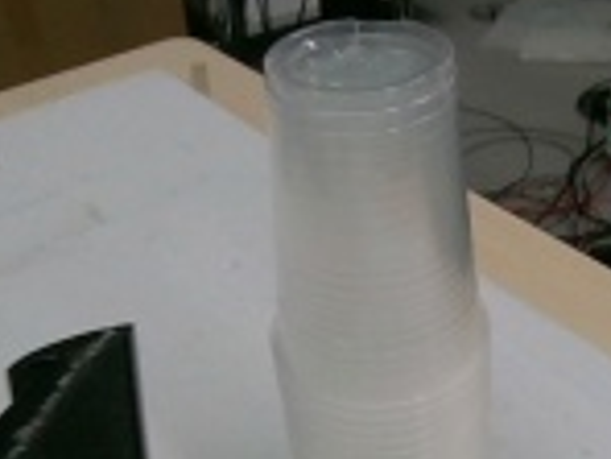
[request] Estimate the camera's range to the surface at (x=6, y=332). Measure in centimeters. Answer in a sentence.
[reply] In this image, the depth of the surface at (x=6, y=332) is roughly 46.1 cm.
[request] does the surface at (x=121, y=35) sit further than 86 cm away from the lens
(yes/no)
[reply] Yes.
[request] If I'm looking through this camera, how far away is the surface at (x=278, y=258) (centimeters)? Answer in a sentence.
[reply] The distance from the camera to the surface at (x=278, y=258) comes out to 26.0 cm.
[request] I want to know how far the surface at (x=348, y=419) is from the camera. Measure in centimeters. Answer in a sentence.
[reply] The camera is separated from the surface at (x=348, y=419) by 26.4 cm.
